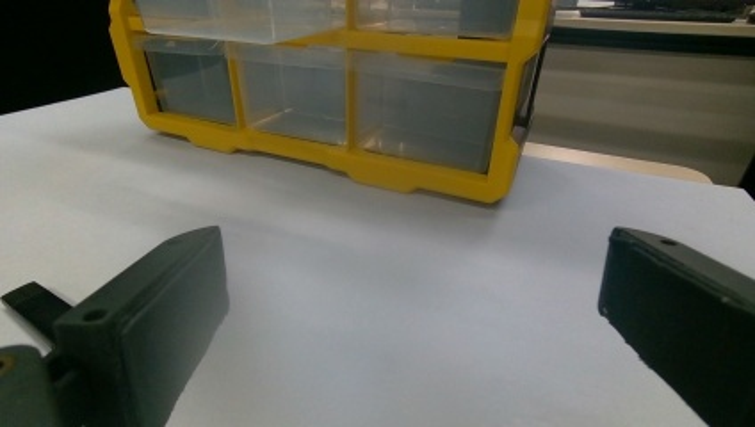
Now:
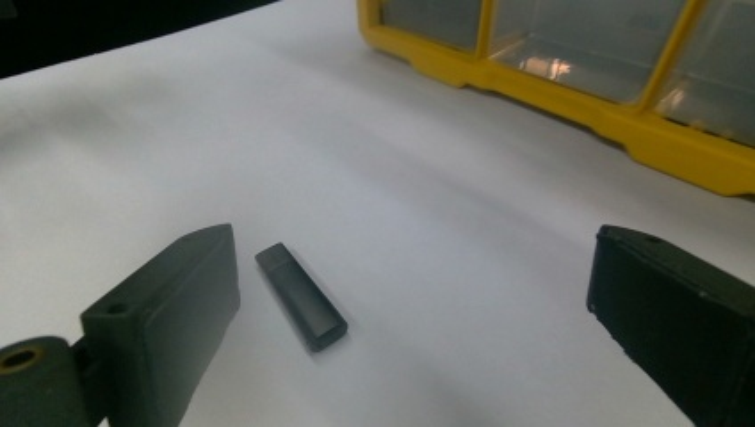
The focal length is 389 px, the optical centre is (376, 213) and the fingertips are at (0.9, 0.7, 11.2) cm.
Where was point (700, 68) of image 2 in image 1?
[391, 120]
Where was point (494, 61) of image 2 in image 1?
[252, 128]
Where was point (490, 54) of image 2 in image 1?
[249, 123]
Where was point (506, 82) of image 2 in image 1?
[263, 142]
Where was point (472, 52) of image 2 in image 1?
[235, 123]
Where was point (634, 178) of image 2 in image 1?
[354, 192]
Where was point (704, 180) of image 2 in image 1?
[396, 186]
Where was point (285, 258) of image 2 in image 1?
[37, 292]
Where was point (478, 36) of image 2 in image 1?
[234, 110]
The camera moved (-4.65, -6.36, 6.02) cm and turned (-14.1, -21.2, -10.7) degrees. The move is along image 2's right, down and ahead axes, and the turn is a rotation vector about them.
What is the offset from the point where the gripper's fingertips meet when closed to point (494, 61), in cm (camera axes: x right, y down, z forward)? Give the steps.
Match in image 1: (252, 128)
Lens distortion: small
Corrected for the turn = (252, 128) rotated by (14.1, 21.2, 10.7) degrees = (423, 15)
Parallax in x = 423 − 494 = -71 px
Pixels from centre = 423 − 376 = 47 px
Depth = (focal length × move right − pixels from centre × move ahead) ÷ parallax = (389 × (-4.65) − 47 × 6.02) ÷ (-71) = (-1808.85 − 282.94) ÷ (-71) = -2091.79 ÷ (-71) = 29.5 cm
Right of the camera = (x − centre x) × depth ÷ focal length = (494 − 376) × 29.5 ÷ 389 = 8.9 cm
Down from the camera = (y − centre y) × depth ÷ focal length = (61 − 213) × 29.5 ÷ 389 = -11.5 cm
Offset = (right, down, depth) − fingertips = (8.9, -11.5, 29.5) − (0.9, 0.7, 11.2) = (8.0, -12.2, 18.3) cm
Between the fingers? no
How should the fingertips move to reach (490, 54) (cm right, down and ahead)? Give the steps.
Match in image 1: (249, 123)
Lens distortion: small
Corrected for the turn = (249, 123) rotated by (14.1, 21.2, 10.7) degrees = (421, 10)
Parallax in x = 421 − 490 = -69 px
Pixels from centre = 421 − 376 = 45 px
Depth = (focal length × move right − pixels from centre × move ahead) ÷ parallax = (389 × (-4.65) − 45 × 6.02) ÷ (-69) = (-1808.85 − 270.9) ÷ (-69) = -2079.75 ÷ (-69) = 30.1 cm
Right of the camera = (x − centre x) × depth ÷ focal length = (490 − 376) × 30.1 ÷ 389 = 8.8 cm
Down from the camera = (y − centre y) × depth ÷ focal length = (54 − 213) × 30.1 ÷ 389 = -12.3 cm
Offset = (right, down, depth) − fingertips = (8.8, -12.3, 30.1) − (0.9, 0.7, 11.2) = (7.9, -13.0, 18.9) cm
Between the fingers? no
